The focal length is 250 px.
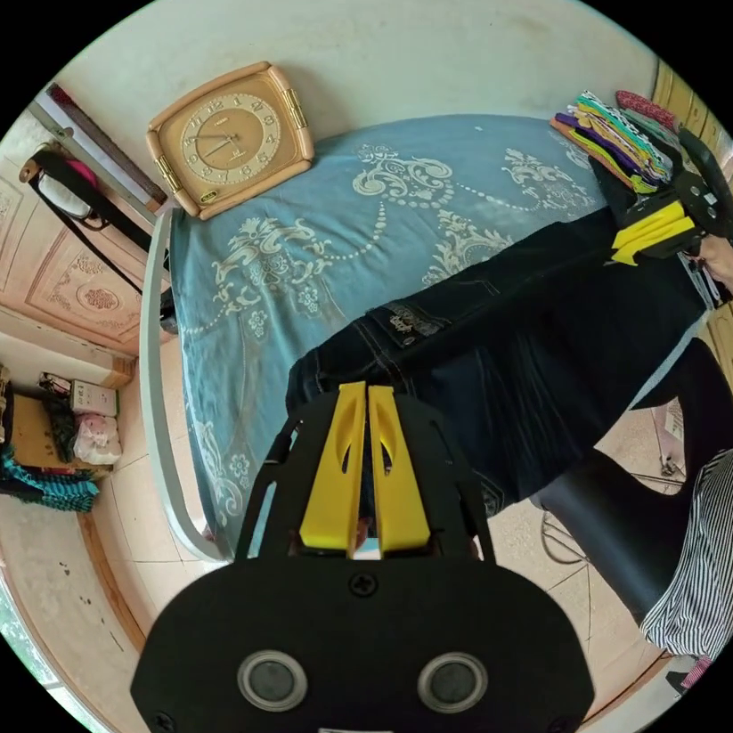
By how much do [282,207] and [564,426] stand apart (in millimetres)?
935

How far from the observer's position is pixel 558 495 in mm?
375

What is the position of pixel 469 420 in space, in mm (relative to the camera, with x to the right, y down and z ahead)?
(175, 88, 394)

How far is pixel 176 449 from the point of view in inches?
48.77

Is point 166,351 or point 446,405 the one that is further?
point 166,351

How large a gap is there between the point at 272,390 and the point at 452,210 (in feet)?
2.169

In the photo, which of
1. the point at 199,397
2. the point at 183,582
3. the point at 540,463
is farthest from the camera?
the point at 183,582

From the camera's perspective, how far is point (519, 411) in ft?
1.294

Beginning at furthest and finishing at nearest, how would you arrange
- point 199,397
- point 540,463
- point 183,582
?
point 183,582 > point 199,397 > point 540,463

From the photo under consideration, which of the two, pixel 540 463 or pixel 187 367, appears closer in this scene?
pixel 540 463

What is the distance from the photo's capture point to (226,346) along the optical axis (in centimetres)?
56.8

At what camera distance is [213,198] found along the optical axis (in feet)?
2.282

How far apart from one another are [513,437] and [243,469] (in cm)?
54.4

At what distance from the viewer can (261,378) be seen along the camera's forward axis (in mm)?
529

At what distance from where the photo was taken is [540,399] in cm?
39.5

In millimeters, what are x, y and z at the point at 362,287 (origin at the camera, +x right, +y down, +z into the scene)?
(-10, -183, 564)

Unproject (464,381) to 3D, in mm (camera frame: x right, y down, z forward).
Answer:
(170, 24, 415)

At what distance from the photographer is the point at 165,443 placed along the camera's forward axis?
1.324 ft

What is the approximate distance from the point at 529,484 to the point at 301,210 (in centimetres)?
90.3

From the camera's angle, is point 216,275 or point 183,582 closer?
point 216,275

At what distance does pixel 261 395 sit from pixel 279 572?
519 mm

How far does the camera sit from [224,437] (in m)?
0.499

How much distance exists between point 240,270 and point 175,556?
1.901m
